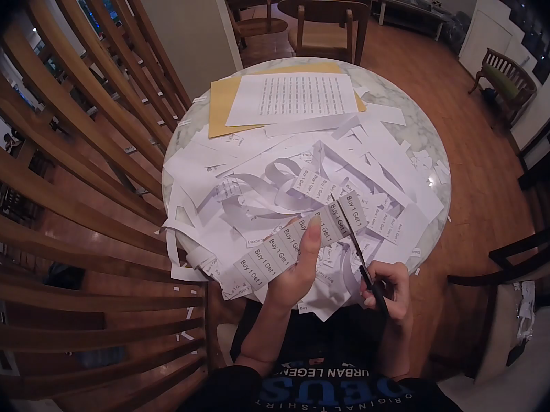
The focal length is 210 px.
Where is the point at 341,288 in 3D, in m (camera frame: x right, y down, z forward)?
(0.108, 0.132, 0.313)

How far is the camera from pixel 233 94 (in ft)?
1.651

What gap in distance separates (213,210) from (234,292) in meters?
0.151

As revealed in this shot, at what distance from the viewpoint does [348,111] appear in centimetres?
43.7

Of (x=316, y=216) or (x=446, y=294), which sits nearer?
(x=316, y=216)

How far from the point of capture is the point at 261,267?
20.1 cm

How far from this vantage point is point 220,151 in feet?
1.420

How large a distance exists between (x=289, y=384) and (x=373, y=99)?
0.626 metres

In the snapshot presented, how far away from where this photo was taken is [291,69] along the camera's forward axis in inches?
20.47

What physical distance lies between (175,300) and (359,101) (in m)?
0.846

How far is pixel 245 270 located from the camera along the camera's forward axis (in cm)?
19.7

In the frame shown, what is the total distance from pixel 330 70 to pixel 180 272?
63.8 centimetres

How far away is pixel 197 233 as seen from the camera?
14.43 inches

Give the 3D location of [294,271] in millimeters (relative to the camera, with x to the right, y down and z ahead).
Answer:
(20, 67, 209)

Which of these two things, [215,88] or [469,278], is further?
[469,278]

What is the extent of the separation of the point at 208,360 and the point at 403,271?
3.271 feet

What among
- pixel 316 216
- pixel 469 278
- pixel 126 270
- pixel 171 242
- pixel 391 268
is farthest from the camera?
pixel 469 278

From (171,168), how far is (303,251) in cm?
37.7

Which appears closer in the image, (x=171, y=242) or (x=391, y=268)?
(x=391, y=268)

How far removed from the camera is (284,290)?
0.213 meters

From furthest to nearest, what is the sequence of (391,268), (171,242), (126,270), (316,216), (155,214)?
(155,214), (126,270), (171,242), (391,268), (316,216)

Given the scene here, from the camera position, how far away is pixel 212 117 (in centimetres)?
47.8

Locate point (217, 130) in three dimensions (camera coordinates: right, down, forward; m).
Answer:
(-0.133, -0.177, 0.460)
